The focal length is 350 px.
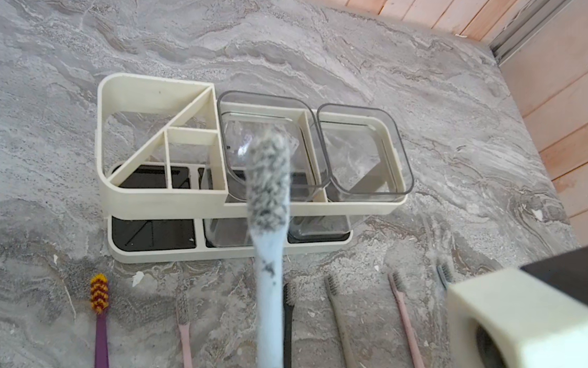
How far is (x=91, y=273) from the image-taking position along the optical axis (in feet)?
0.848

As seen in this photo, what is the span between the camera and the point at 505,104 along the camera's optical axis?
0.620 m

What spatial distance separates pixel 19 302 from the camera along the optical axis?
0.231 metres

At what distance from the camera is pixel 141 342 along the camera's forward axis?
250 mm

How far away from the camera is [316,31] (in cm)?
50.4

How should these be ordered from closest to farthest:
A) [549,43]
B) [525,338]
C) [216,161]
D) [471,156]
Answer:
1. [525,338]
2. [216,161]
3. [471,156]
4. [549,43]

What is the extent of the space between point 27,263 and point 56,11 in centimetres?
24.3

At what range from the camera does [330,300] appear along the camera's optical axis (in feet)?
1.075

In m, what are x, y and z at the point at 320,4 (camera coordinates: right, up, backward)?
(0.035, 0.235, -0.536)

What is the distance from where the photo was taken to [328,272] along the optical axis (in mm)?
343

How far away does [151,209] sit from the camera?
20.4 centimetres

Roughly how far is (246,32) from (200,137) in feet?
0.873

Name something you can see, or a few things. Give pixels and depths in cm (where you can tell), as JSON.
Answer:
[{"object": "toothbrush holder", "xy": [158, 199], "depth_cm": 19.7}, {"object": "pale blue toothbrush", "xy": [269, 328]}]

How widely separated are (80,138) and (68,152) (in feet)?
0.055

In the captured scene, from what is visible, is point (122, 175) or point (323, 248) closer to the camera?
point (122, 175)

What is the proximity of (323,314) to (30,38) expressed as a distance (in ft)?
1.199

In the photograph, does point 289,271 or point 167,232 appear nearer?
point 167,232

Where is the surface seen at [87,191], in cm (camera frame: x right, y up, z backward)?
(-17.4, -0.6, -28.6)
